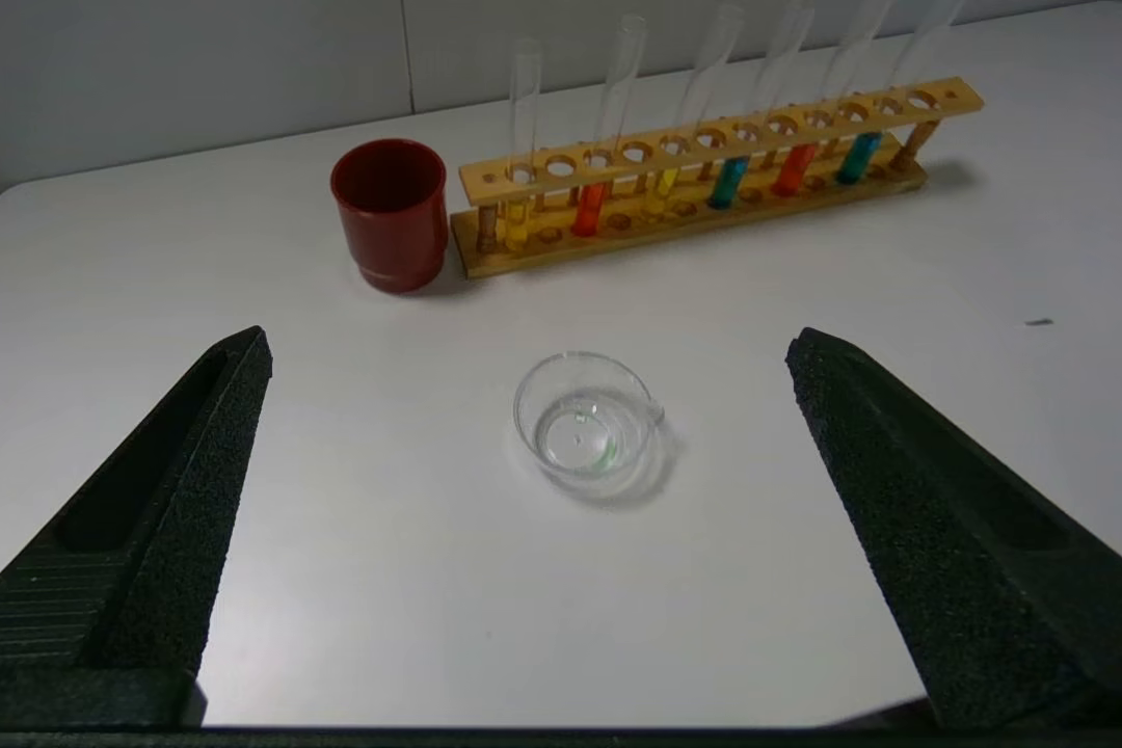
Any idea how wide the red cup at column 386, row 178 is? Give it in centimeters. 7.2 cm.
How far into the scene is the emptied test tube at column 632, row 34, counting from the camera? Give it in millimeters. 620 mm.
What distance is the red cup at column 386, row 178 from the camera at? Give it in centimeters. 51.0 cm.
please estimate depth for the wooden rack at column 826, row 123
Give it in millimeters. 499 mm.
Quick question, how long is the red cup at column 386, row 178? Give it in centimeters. 11.1 cm.
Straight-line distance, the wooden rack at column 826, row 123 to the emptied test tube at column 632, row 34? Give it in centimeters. 21.1 cm.
